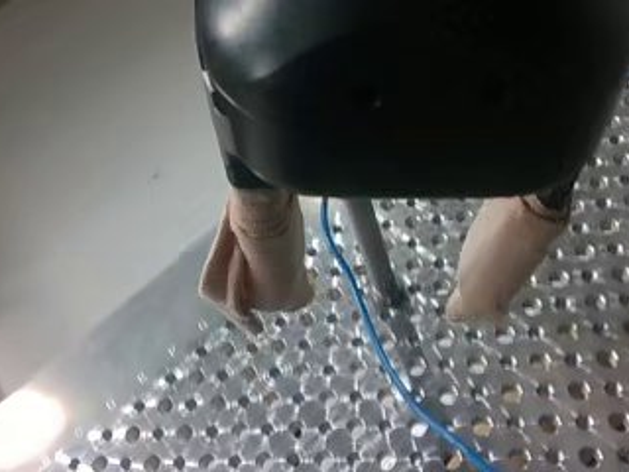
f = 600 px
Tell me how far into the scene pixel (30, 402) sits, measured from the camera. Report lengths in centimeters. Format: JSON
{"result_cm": 32.9}
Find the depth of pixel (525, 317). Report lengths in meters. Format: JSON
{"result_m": 0.279}
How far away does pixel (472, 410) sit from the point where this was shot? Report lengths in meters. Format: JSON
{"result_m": 0.261}
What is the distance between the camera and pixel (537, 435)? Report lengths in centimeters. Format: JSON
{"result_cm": 24.8}
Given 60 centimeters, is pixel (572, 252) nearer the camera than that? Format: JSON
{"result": true}
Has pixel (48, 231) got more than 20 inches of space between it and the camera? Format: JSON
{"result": true}
